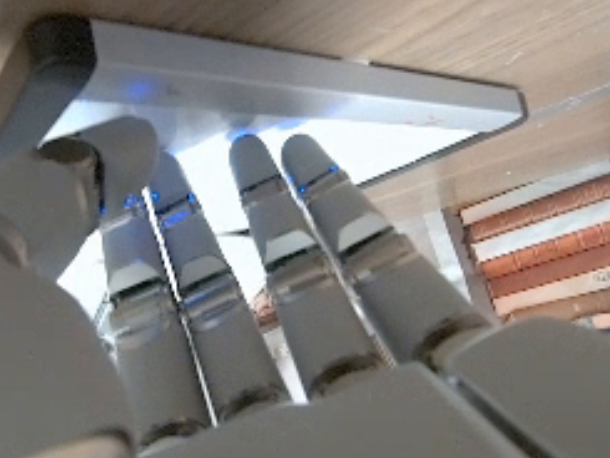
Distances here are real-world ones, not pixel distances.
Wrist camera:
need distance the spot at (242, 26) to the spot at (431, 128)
approx 4.5 inches
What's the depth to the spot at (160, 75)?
5.0 inches from the camera.
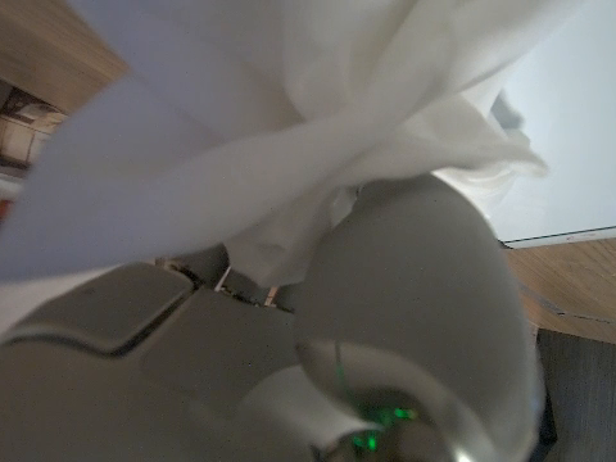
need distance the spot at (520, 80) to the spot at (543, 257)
approx 8.9 inches
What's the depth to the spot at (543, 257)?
10.6 inches from the camera.
